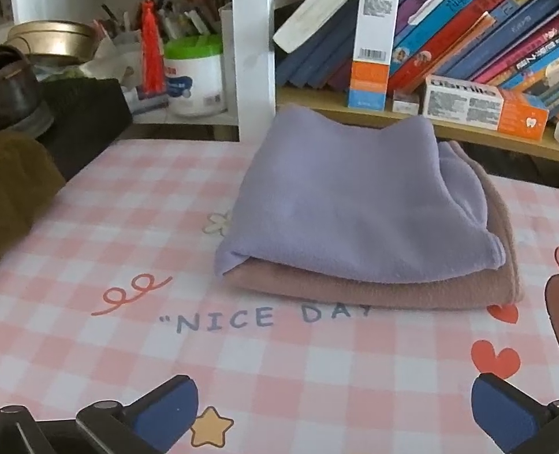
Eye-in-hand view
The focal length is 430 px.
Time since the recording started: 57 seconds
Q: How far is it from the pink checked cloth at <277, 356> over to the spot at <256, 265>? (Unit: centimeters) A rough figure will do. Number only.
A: 6
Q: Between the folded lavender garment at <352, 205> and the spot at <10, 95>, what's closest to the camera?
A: folded lavender garment
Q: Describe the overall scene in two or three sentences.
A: Folded soft garments are stacked on a table covered with a pink and white checked cloth decorated with hearts and other doodles. Behind them is a shelf with books, boxes and a white container with a green lid. Parts of the gripper show at the lower edge of the view.
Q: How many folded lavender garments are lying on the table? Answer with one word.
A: One
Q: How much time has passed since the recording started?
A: 57 seconds
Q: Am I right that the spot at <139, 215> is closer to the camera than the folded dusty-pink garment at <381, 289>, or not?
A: no
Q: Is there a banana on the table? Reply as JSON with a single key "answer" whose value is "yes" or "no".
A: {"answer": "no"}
